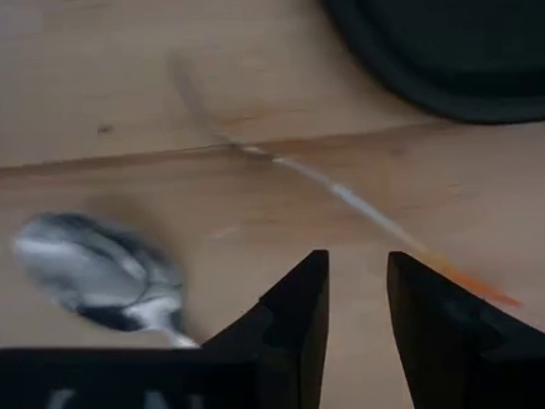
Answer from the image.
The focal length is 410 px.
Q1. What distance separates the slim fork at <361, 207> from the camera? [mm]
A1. 170 millimeters.

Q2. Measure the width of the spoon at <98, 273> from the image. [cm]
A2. 4 centimeters.

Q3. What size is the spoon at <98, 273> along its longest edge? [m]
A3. 0.07 meters.

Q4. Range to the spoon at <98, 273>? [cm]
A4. 15 centimeters.

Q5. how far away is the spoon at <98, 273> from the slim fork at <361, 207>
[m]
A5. 0.11 meters.

